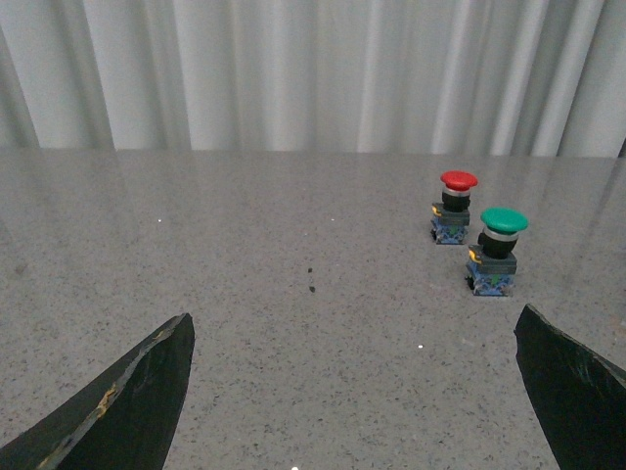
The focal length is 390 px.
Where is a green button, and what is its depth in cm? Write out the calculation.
Location: (505, 220)
Edges: (483, 221), (527, 221)
Span in the image = 527 - 483 = 44 px
Physical span ≈ 3.5 cm
Depth = focal length × physical span / span in the image = 390 × 3.5 / 44 = 31.0 cm
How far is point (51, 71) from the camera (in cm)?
69.0
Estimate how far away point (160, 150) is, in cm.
75.9
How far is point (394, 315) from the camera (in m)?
0.331
